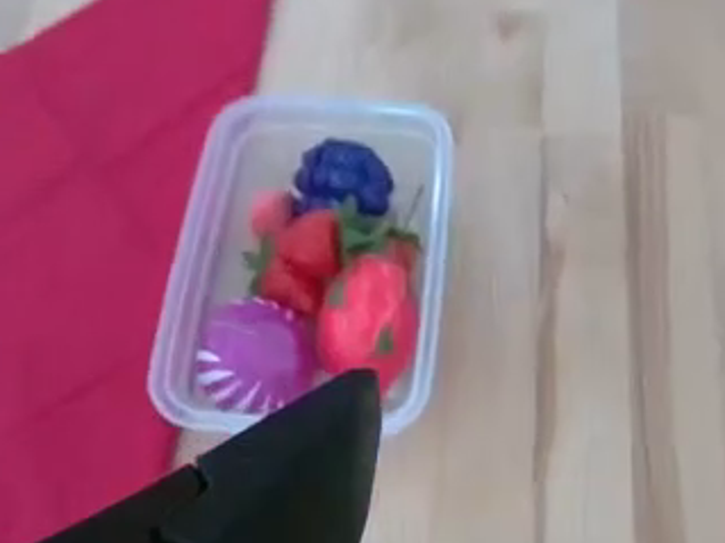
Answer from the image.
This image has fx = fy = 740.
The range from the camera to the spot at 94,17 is 0.51 meters.
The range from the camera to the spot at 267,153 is 0.40 meters.
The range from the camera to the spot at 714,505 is 0.32 meters.
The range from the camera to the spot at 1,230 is 0.44 meters.
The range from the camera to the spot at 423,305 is 0.33 meters.
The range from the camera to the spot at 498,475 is 0.34 meters.
